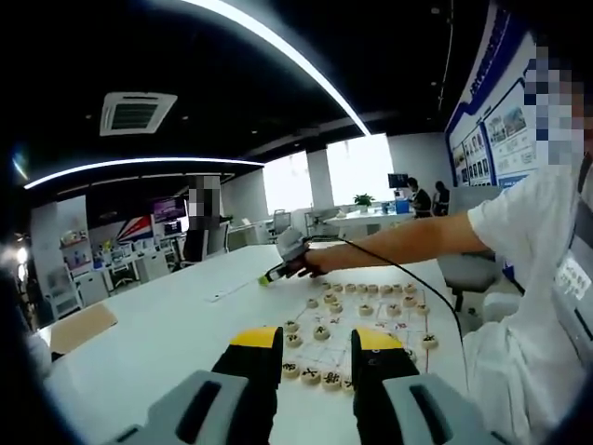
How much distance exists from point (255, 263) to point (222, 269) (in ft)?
0.525

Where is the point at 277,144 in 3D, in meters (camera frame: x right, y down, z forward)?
(-0.486, -1.957, 4.680)

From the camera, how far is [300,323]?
335mm

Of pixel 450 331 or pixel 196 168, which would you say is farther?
pixel 196 168

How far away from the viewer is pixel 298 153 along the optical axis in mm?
5475

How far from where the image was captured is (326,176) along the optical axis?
506.7 centimetres

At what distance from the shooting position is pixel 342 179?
190.68 inches

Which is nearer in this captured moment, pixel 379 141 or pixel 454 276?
pixel 454 276

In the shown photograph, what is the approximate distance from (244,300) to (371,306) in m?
0.321

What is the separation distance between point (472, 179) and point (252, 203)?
5921mm

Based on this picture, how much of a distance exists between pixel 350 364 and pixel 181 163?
18.952 feet

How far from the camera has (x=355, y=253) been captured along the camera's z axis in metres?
0.441

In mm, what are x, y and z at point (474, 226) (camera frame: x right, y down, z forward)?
(336, -2, 262)

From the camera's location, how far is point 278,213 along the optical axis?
4669mm

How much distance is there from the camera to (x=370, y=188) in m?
4.498

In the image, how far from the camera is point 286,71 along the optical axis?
7.088ft

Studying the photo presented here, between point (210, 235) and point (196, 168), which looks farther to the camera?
point (196, 168)
